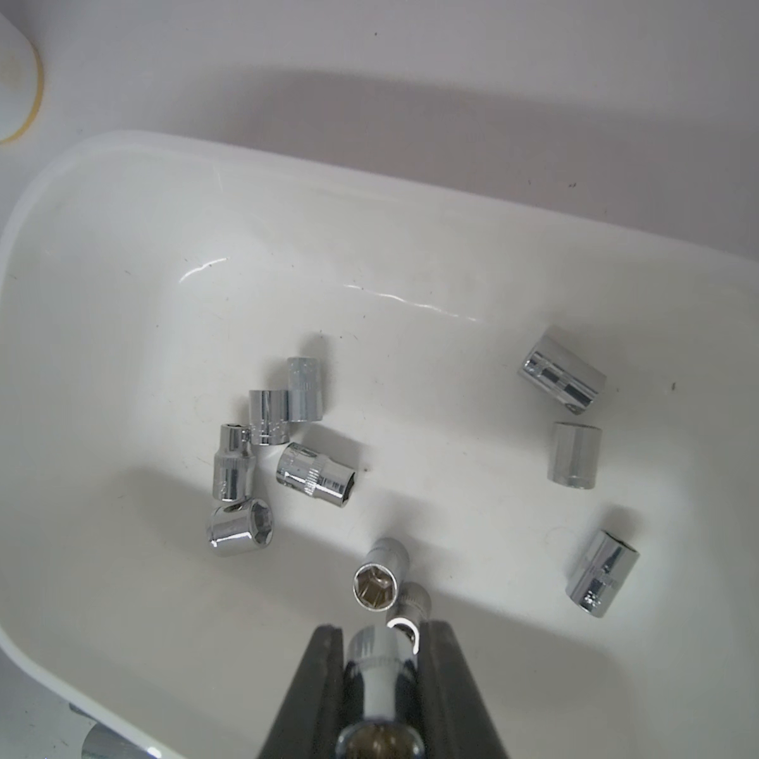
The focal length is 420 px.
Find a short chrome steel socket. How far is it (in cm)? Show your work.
Location: (308, 472)
Opposite edges: (279, 459), (351, 488)
Span in the image = √((351 − 279)² + (488 − 459)²) = 78 px
True span ≈ 3.2 cm
Depth = focal length × true span / span in the image = 420 × 3.2 / 78 = 17.2 cm
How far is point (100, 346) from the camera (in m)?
0.17
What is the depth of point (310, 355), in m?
0.18
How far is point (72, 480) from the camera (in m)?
0.17
